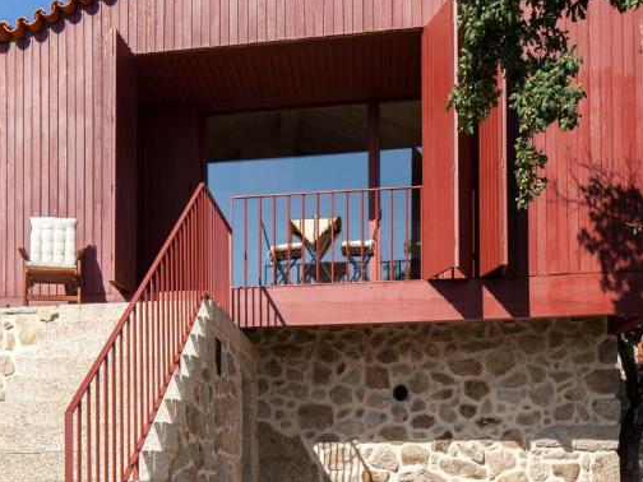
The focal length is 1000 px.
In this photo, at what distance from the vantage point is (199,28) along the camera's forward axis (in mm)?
9917

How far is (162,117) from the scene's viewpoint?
11.2 meters

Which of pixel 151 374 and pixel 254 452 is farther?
pixel 254 452

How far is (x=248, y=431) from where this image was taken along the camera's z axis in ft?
30.4

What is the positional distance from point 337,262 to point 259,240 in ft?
3.11

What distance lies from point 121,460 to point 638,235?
5.12 m

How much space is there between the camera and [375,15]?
965 centimetres

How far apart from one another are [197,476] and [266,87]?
528 cm

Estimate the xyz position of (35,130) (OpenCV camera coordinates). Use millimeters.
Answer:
(-2895, -1119, 9911)

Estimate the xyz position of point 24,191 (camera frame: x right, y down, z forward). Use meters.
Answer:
(-2.98, -0.50, 9.86)

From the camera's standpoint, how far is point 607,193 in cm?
882

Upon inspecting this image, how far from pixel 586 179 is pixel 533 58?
67.8 inches

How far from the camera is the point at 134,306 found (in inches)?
222

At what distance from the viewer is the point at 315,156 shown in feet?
37.8

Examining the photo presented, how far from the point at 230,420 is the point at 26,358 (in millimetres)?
1777

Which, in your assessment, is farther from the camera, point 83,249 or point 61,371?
point 83,249

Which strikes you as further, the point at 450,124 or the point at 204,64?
the point at 204,64

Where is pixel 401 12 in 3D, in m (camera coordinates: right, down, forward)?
(0.75, -2.17, 9.63)

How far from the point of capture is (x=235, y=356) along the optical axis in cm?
838

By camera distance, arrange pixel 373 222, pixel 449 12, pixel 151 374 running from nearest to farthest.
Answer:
1. pixel 151 374
2. pixel 449 12
3. pixel 373 222

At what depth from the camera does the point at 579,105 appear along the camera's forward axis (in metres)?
9.05

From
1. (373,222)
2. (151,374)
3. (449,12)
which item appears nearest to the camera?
(151,374)

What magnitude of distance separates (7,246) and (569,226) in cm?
535
